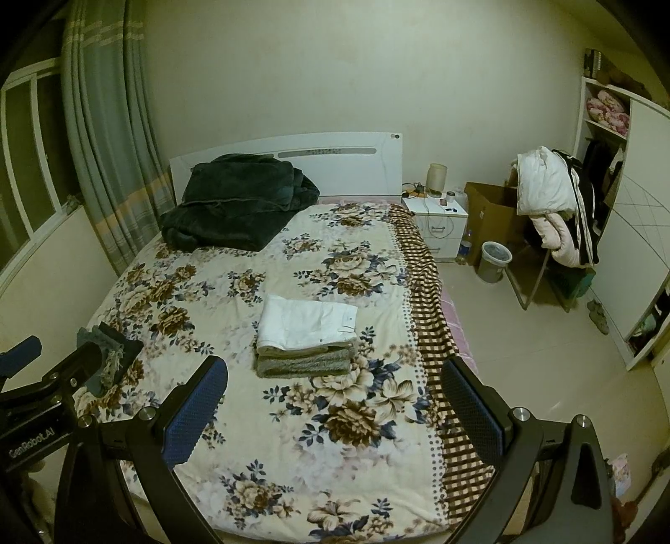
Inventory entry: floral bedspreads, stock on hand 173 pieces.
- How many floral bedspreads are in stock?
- There are 173 pieces in stock.
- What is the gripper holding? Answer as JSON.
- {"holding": null}
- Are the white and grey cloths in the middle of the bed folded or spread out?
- Folded and stacked
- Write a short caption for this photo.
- Robot grippers reach toward a bed with a floral cover in a bedroom.
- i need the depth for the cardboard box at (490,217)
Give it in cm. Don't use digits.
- One hundred fifty-one centimetres.
